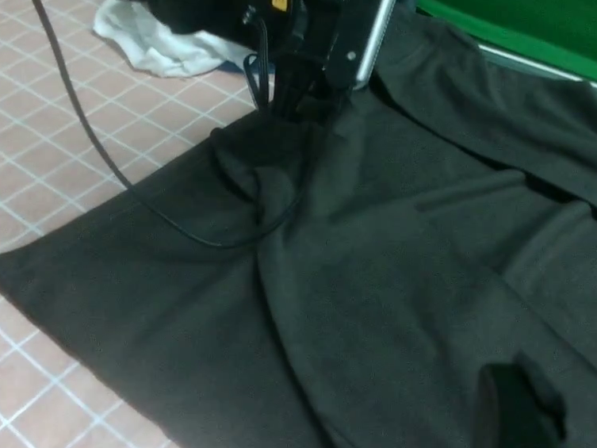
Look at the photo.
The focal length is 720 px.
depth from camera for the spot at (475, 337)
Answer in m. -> Roughly 0.50 metres.
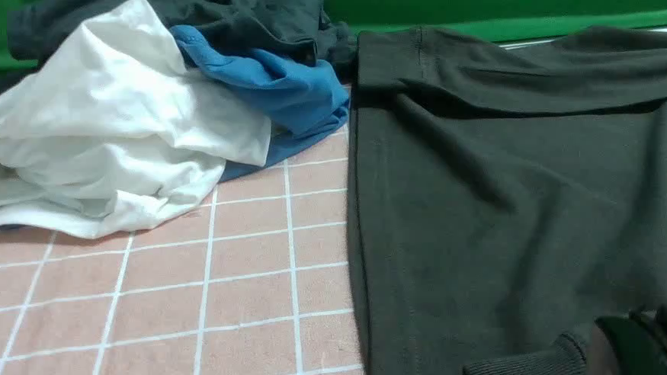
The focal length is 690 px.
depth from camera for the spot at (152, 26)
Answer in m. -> Roughly 0.45 metres.
